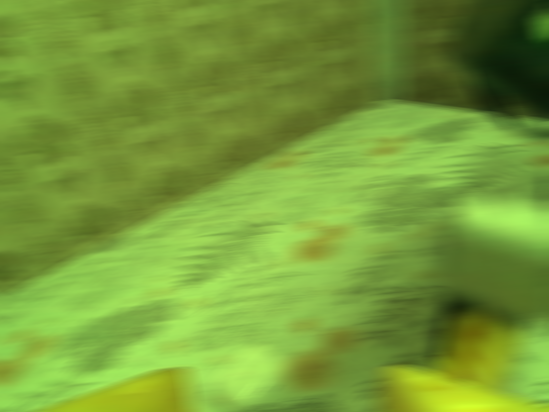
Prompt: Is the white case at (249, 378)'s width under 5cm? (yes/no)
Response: yes

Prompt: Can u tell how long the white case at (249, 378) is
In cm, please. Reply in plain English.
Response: Somewhere around 5.6cm.

